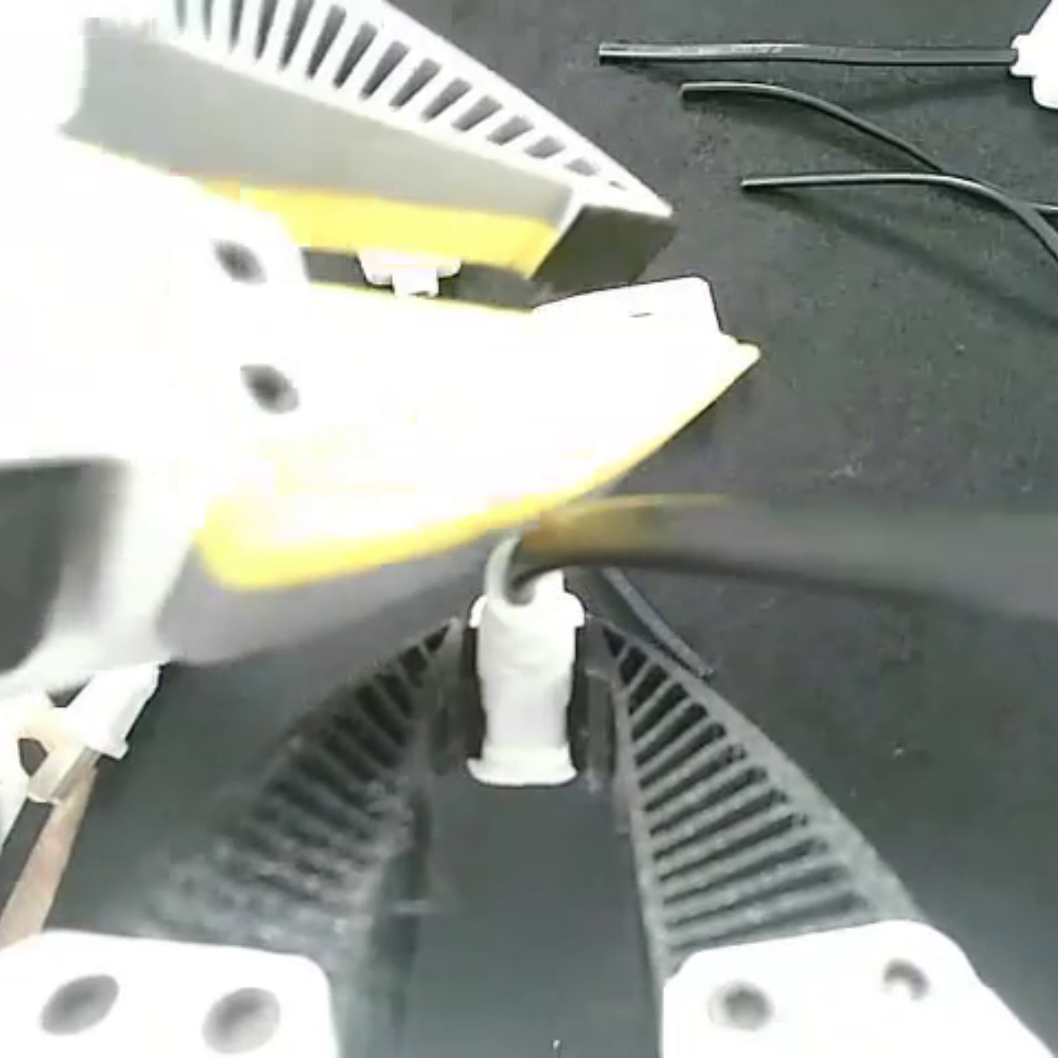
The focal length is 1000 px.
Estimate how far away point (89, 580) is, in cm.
7.1
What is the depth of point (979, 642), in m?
0.26
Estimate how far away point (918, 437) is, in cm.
27.6
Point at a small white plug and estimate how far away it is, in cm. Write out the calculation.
Pixel: (527, 638)
Edges: (477, 662), (574, 665)
Size in the image = sqrt((574 - 477)^2 + (665 - 662)^2) = 97 px
True size ≈ 1.2 cm
Distance = focal length * true size / size in the image = 1000 * 1.2 / 97 = 12.4 cm
